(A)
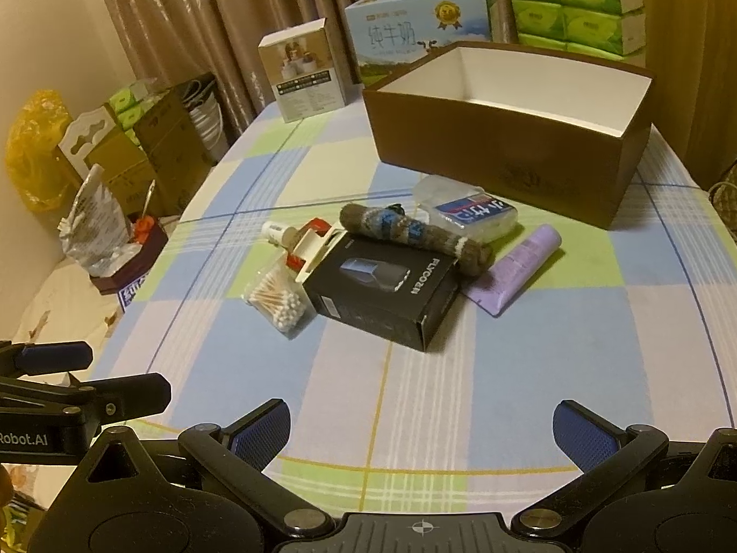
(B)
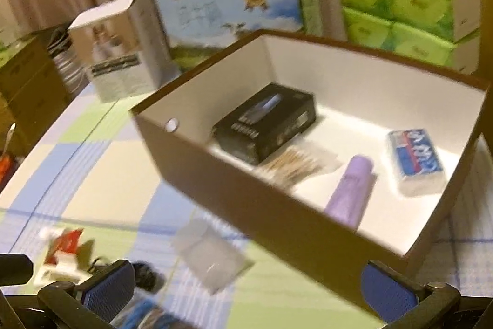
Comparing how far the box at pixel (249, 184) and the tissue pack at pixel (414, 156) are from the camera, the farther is the tissue pack.
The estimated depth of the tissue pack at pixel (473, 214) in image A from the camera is 15 inches.
